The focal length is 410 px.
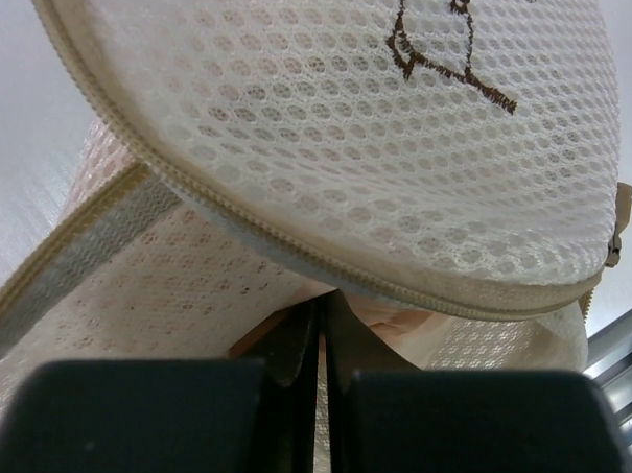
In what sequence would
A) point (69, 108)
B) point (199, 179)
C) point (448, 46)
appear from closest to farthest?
point (199, 179)
point (448, 46)
point (69, 108)

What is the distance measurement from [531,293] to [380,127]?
0.046 m

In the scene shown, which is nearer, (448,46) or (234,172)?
(234,172)

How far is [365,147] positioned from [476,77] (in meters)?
0.040

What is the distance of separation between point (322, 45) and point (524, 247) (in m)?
0.059

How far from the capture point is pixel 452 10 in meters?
0.097

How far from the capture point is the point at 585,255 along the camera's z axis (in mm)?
94

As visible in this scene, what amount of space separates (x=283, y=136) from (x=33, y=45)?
0.299 ft

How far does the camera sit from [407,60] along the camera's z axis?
0.090 metres

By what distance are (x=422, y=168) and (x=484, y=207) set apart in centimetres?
1.6

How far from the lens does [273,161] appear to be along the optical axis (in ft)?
0.230

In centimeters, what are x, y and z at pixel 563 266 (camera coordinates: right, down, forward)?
(5.5, 0.7, 8.9)

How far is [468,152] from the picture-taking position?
92 mm

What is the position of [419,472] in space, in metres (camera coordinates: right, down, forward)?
(0.007, 0.017, 0.029)

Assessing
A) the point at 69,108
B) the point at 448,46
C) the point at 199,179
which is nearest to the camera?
the point at 199,179

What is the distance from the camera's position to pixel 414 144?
0.281 feet

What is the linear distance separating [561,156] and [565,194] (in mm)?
11

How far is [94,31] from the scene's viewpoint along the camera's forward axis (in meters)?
0.063

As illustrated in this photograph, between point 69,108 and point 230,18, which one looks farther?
point 69,108

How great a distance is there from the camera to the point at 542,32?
111 millimetres

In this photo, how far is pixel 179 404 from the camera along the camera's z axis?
3.2 cm

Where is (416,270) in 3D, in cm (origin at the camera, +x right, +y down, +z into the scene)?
(1.8, 0.6, 7.3)

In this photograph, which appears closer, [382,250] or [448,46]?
[382,250]
